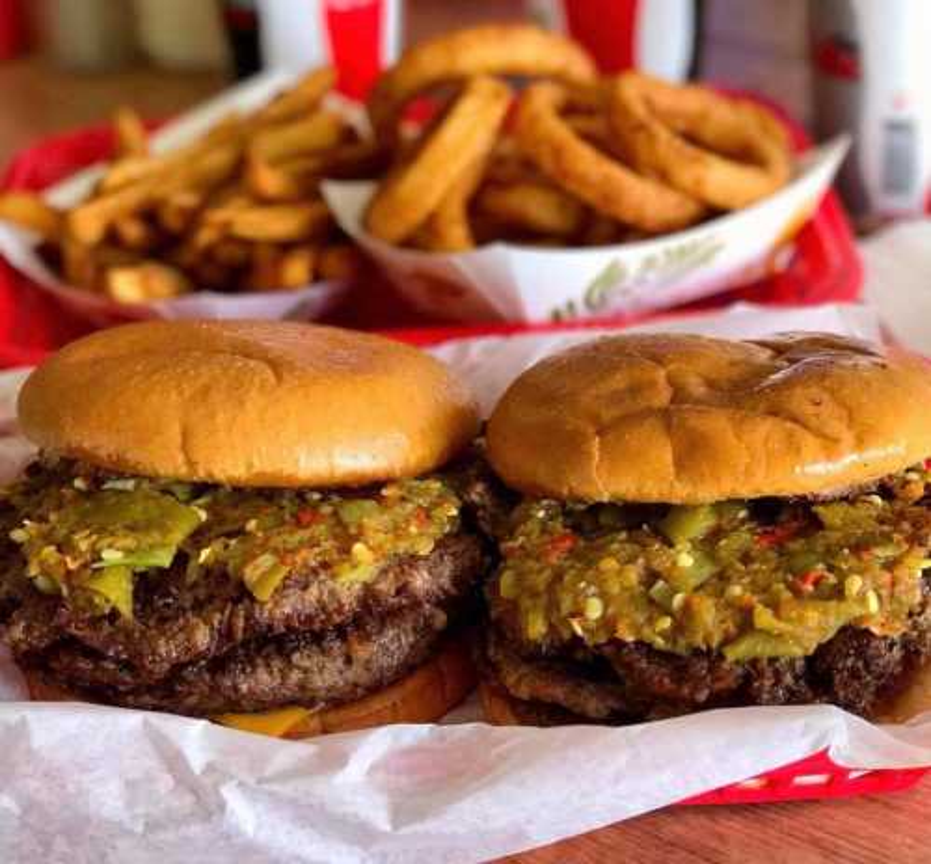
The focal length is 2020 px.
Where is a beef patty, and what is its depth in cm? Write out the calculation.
Location: (261, 669)
Edge pixels: (34, 673), (436, 643)
Apparent span = sqrt((436 - 34)^2 + (673 - 643)^2) = 403 px
Real span ≈ 9.4 cm
Depth = focal length * real span / apparent span = 2020 * 9.4 / 403 = 47.1 cm
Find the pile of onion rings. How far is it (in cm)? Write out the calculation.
Location: (559, 148)
Edge pixels: (377, 136), (790, 159)
Apparent span = sqrt((790 - 377)^2 + (159 - 136)^2) = 414 px
Real span ≈ 13.1 cm
Depth = focal length * real span / apparent span = 2020 * 13.1 / 414 = 63.9 cm
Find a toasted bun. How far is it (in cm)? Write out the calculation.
Location: (246, 403)
Edge pixels: (19, 399), (477, 418)
Apparent span = sqrt((477 - 19)^2 + (418 - 399)^2) = 458 px
Real span ≈ 10.9 cm
Depth = focal length * real span / apparent span = 2020 * 10.9 / 458 = 48.1 cm
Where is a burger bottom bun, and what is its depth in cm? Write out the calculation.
Location: (349, 717)
Edge pixels: (32, 699), (472, 688)
Apparent span = sqrt((472 - 32)^2 + (699 - 688)^2) = 440 px
Real span ≈ 10.5 cm
Depth = focal length * real span / apparent span = 2020 * 10.5 / 440 = 48.2 cm
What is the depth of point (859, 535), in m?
0.457
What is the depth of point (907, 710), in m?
0.457
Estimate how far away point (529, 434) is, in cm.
47.8
